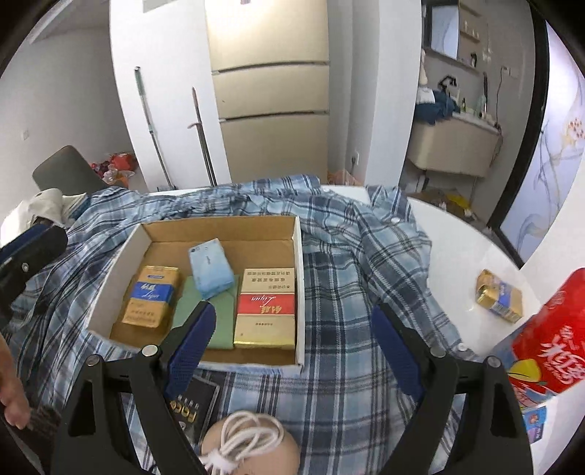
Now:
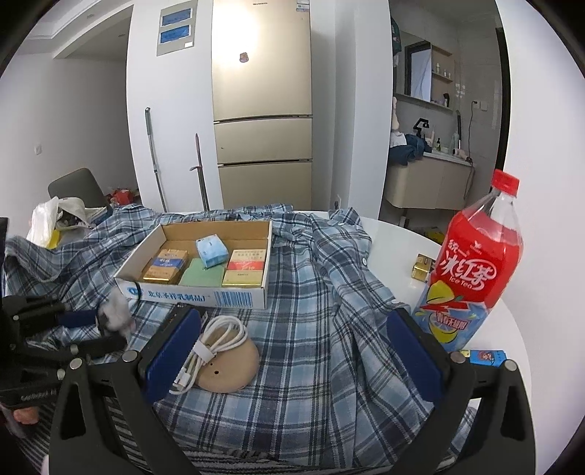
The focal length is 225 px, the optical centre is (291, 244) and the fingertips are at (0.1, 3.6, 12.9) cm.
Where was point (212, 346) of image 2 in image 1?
[236, 457]
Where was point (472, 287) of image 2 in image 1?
[561, 379]
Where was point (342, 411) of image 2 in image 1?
out of view
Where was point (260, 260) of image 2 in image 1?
[288, 292]
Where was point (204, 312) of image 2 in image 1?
[214, 385]
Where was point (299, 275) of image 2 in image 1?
[344, 309]
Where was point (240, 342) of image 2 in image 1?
[273, 448]
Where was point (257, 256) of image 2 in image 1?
[282, 283]
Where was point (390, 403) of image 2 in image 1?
out of view
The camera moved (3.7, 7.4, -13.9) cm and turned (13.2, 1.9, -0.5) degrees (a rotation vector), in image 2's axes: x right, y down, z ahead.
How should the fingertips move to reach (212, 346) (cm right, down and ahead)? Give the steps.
Match in image 1: (236, 457)
Lens distortion: too large to triangulate
Depth by eye ≈ 20.4 cm
Right of the camera ≈ -8.2 cm
Down from the camera ≈ 10.6 cm
Offset = (right, down, depth) − fingertips = (-8.2, 10.6, 20.4) − (0.1, 3.6, 12.9) = (-8.3, 7.0, 7.5) cm
Would closing now pinch that exact spot? no
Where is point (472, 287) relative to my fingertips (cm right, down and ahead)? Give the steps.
Match in image 1: (561, 379)
Lens distortion: too large to triangulate
Depth by eye ≈ 16.0 cm
Right of the camera ≈ 17.3 cm
Down from the camera ≈ 4.2 cm
Offset = (right, down, depth) − fingertips = (17.3, 4.2, 16.0) − (0.1, 3.6, 12.9) = (17.2, 0.6, 3.1) cm
Would closing now pinch that exact spot? no
